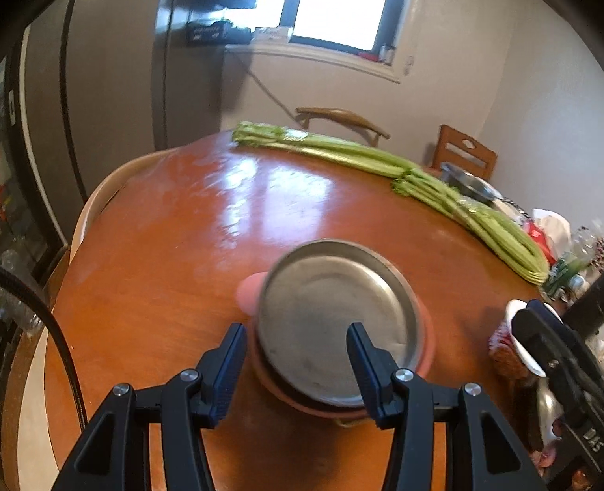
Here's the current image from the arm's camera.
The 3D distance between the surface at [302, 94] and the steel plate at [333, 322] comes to 1264 millimetres.
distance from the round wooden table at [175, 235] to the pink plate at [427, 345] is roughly 285 millimetres
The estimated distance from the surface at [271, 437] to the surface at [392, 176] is 499 millimetres.
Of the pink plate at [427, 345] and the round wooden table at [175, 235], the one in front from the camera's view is the pink plate.
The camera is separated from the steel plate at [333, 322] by 184 millimetres.
